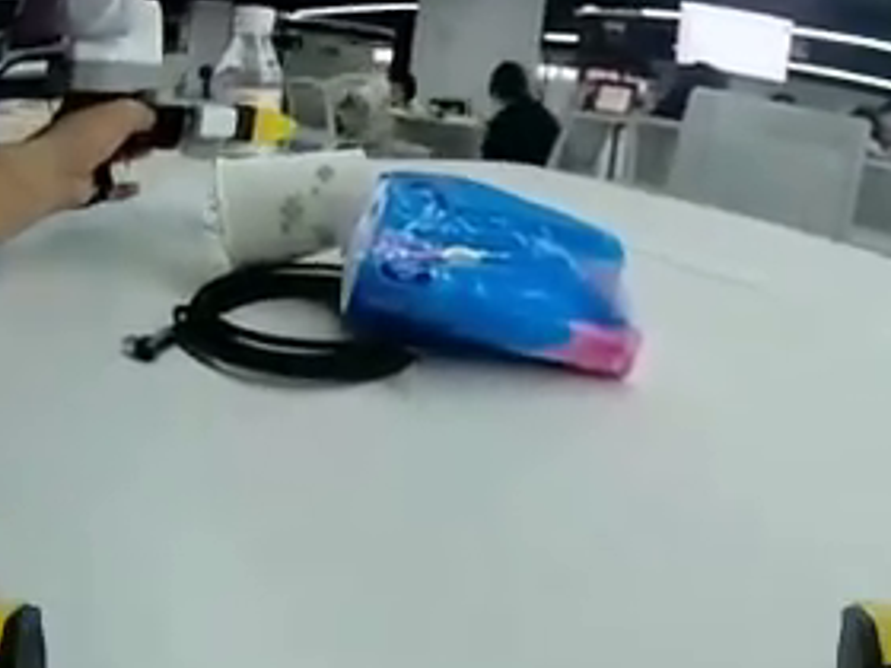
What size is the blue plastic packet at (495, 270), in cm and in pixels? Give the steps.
Real span: about 12.8 cm
Opposite edges: (352, 245), (621, 292)
Span in the image = sqrt((621 - 352)^2 + (292 - 245)^2) = 273 px
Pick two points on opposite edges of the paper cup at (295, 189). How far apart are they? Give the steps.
Real span: about 5.8 cm
Opposite edges: (293, 154), (299, 255)
Span in the image = sqrt((299 - 293)^2 + (255 - 154)^2) = 101 px
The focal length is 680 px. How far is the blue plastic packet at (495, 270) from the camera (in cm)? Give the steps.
Depth = focal length * real span / span in the image = 680 * 12.8 / 273 = 31.9 cm
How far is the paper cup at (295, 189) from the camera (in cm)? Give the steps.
Depth = focal length * real span / span in the image = 680 * 5.8 / 101 = 39.0 cm
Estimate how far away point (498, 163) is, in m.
1.29
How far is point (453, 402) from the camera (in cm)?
27.5
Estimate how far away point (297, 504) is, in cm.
19.6
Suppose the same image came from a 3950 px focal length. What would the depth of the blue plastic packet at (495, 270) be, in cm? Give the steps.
Depth = focal length * real span / span in the image = 3950 * 12.8 / 273 = 185.2 cm
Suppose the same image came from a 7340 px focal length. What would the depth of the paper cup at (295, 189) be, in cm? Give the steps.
Depth = focal length * real span / span in the image = 7340 * 5.8 / 101 = 421.5 cm
